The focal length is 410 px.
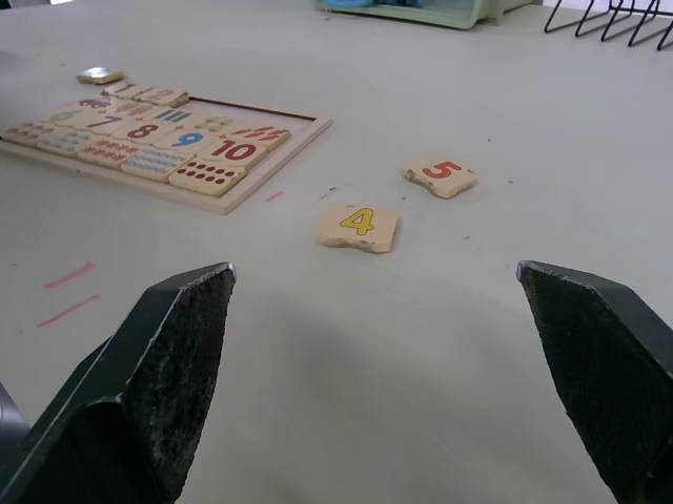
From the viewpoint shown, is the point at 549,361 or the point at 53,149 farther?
the point at 53,149

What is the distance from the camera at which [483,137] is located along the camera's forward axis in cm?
26.6

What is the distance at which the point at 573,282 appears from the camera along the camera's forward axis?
0.079 metres

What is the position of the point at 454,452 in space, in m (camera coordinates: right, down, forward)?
(0.032, 0.055, 0.111)

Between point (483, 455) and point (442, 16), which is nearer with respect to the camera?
point (483, 455)

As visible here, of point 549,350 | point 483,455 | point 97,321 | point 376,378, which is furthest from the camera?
point 97,321

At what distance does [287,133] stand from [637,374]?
0.239 m

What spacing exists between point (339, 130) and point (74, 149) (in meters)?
0.169

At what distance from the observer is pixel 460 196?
0.214 m

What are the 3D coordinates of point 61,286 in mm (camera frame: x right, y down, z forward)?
(-114, 15, 168)

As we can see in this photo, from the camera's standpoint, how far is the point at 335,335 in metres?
0.146

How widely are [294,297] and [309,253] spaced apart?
0.027 m

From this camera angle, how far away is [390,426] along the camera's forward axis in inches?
4.69

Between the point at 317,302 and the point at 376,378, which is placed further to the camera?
the point at 317,302

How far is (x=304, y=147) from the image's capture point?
0.852 feet

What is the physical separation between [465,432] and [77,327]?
0.140 metres

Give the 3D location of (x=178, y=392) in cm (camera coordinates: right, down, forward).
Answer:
(-2.7, 2.4, 6.9)

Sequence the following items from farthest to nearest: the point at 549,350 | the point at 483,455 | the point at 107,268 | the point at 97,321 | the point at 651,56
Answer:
1. the point at 651,56
2. the point at 107,268
3. the point at 97,321
4. the point at 483,455
5. the point at 549,350

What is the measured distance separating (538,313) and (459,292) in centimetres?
6.9

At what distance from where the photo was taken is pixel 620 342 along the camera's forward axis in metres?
0.066

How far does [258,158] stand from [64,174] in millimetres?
115

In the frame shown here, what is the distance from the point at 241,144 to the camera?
255mm

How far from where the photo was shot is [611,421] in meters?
0.068
